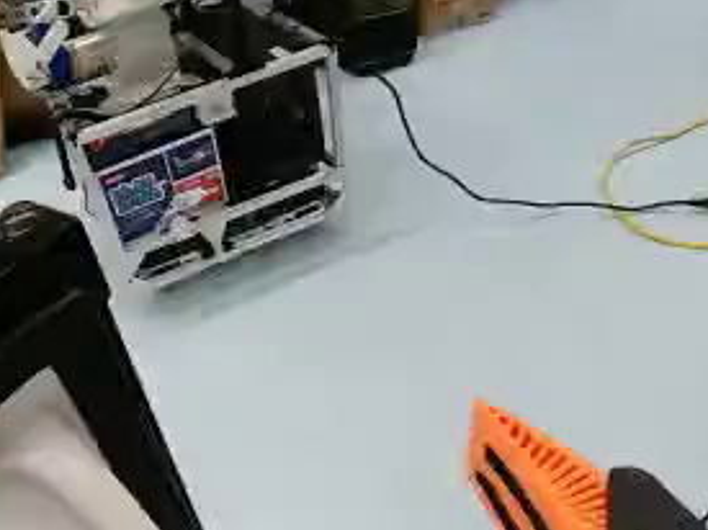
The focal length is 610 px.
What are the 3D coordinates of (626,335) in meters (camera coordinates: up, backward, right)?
(-0.134, -1.254, 0.489)

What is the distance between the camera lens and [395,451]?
1.042m

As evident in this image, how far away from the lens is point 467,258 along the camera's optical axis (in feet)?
4.707

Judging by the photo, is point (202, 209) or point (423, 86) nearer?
point (202, 209)

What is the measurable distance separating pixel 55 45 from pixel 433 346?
0.929m

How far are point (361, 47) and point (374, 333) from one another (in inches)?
49.49

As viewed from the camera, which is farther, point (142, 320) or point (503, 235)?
point (503, 235)

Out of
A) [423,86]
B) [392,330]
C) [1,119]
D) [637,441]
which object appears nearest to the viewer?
[637,441]

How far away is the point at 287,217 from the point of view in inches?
55.47

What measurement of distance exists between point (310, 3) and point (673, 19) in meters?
1.208

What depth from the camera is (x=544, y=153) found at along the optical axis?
1.751 metres

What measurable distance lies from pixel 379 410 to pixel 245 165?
573 mm

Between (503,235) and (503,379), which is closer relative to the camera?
(503,379)

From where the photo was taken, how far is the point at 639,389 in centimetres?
115.4

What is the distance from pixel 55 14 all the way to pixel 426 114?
1.121 meters

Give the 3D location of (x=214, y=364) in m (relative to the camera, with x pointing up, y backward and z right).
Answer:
(-0.200, -1.199, -0.279)

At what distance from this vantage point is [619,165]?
1.686 metres

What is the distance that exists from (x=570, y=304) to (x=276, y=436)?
2.113 feet

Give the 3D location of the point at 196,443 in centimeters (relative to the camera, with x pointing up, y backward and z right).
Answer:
(-31.9, -104.9, -27.7)

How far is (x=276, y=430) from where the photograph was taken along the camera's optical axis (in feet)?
3.517

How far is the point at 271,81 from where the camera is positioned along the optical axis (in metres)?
1.230

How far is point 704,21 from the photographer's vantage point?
228.6 cm

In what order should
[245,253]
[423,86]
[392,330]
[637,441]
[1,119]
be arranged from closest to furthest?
1. [637,441]
2. [392,330]
3. [245,253]
4. [1,119]
5. [423,86]
